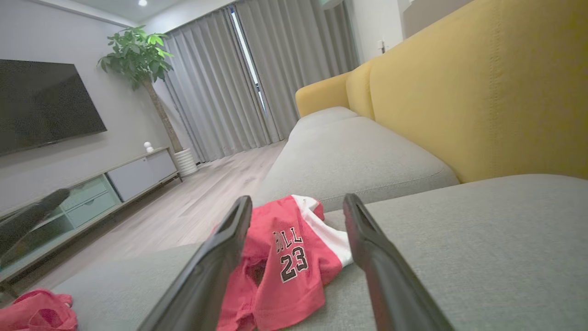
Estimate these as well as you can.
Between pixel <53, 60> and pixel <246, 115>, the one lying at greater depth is pixel <246, 115>.
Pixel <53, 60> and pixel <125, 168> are 1.25 metres apart.
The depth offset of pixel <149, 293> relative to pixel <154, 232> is -1.29 metres.
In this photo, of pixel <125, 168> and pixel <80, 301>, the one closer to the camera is pixel <80, 301>.
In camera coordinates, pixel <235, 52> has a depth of 3.29 metres.
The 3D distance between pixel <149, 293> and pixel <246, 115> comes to 3.54 metres.
